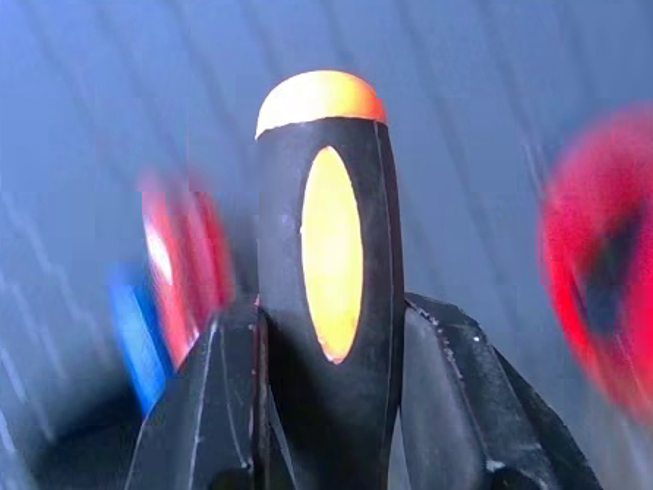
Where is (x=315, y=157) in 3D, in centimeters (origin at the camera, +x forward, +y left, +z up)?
(8.9, 0.2, 1.3)

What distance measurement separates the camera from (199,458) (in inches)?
2.44

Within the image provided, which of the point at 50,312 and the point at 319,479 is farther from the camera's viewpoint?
the point at 50,312

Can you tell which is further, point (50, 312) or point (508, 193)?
point (50, 312)

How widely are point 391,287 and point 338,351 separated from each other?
13 mm

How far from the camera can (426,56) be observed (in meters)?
0.201

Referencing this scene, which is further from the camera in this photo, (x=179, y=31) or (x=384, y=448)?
(x=179, y=31)

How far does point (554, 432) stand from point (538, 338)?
173 mm

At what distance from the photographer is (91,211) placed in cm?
22.7

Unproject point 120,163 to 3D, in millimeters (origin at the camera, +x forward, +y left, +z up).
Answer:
(220, 80, 32)

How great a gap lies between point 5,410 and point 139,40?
0.183 metres

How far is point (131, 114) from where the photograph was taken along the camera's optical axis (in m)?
0.214

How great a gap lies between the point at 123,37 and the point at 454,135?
0.124m

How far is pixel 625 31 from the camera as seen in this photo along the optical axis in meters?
0.195

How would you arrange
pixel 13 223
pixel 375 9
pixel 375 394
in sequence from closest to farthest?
1. pixel 375 394
2. pixel 375 9
3. pixel 13 223

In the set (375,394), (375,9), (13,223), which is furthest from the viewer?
(13,223)

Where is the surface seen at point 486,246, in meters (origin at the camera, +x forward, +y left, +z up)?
(0.220, -0.059, -0.001)

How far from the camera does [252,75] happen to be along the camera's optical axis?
20.7 cm

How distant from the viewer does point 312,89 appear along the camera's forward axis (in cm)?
9.1

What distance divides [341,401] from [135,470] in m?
0.034

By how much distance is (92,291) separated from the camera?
0.780 ft

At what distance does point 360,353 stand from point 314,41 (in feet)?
0.474

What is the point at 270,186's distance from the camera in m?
0.093
